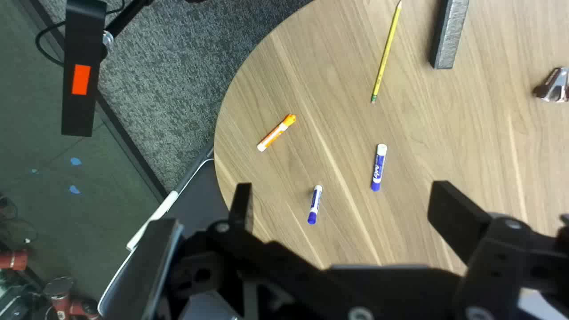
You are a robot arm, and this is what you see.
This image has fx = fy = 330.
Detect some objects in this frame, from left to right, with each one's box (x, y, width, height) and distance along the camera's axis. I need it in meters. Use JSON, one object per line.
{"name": "orange marker", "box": [257, 114, 39, 38], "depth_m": 0.703}
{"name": "blue marker", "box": [307, 185, 16, 39], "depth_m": 0.771}
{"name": "blue marker", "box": [371, 144, 16, 48], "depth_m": 0.699}

